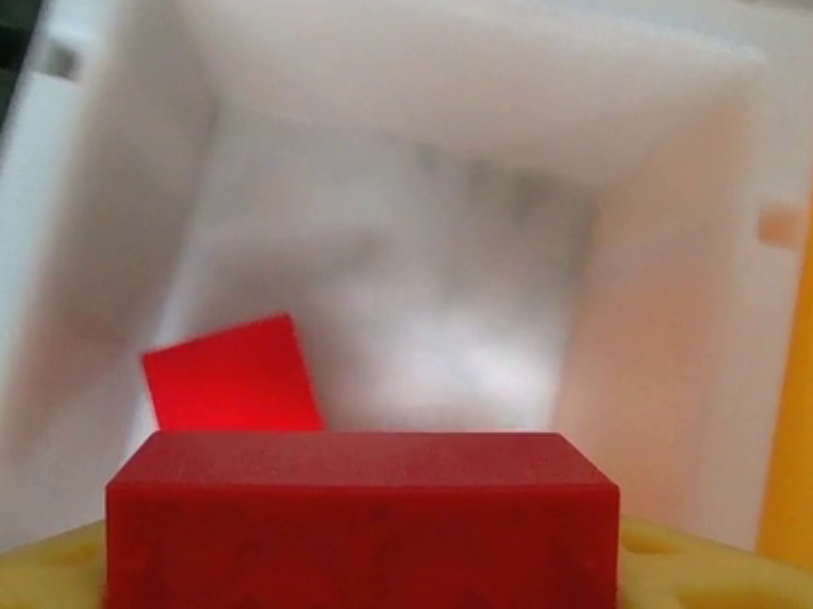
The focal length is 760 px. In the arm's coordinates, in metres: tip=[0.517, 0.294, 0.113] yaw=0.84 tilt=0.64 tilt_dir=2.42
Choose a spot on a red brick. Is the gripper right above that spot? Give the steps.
Red brick: pixel (361, 571)
Where the gripper would land: (356, 547)
Offset right in the image ≈ 0.000 m
Offset up in the image ≈ 0.003 m
Image right, in the arm's axes = (cos(yaw), sin(yaw)) = (cos(0.84), sin(0.84)) = (0.667, 0.745)
Image up, in the arm's axes = (-sin(yaw), cos(yaw)) = (-0.745, 0.667)
Move = offset right × image right + offset up × image up = 0.000 × (0.667, 0.745) + 0.003 × (-0.745, 0.667) = (-0.002, 0.002) m
Target = tip + move = (0.517, 0.294) + (-0.002, 0.002) = (0.515, 0.296) m
Length of the move = √((-0.002)² + 0.002²) = 0.003 m
Lined up (within 0.02 m)? 0.003 < 0.02, so yes
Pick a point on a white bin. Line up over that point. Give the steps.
White bin: pixel (691, 280)
Where the gripper would land: (356, 547)
Offset right in the image ≈ 0.058 m
Offset up in the image ≈ 0.039 m
Image right, in the arm's axes = (cos(yaw), sin(yaw)) = (cos(0.84), sin(0.84)) = (0.667, 0.745)
Image up, in the arm's axes = (-sin(yaw), cos(yaw)) = (-0.745, 0.667)
Move = offset right × image right + offset up × image up = 0.058 × (0.667, 0.745) + 0.039 × (-0.745, 0.667) = (0.010, 0.069) m
Target = tip + move = (0.517, 0.294) + (0.010, 0.069) = (0.527, 0.363) m
Length of the move = √(0.010² + 0.069²) = 0.070 m
Lined up before the move (within 0.02 m)? 0.070 ≥ 0.02, so no
